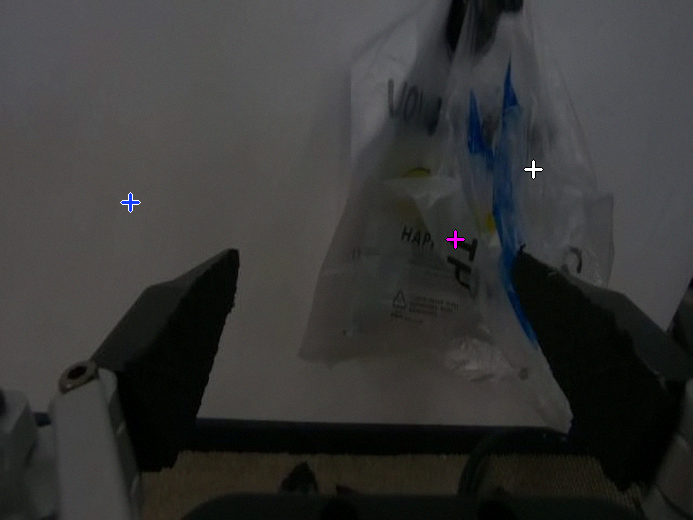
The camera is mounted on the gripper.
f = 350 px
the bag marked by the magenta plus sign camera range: 0.376 m.
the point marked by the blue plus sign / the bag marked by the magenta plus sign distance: 0.390 m.
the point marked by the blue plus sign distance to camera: 0.432 m.
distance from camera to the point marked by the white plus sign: 0.422 m.
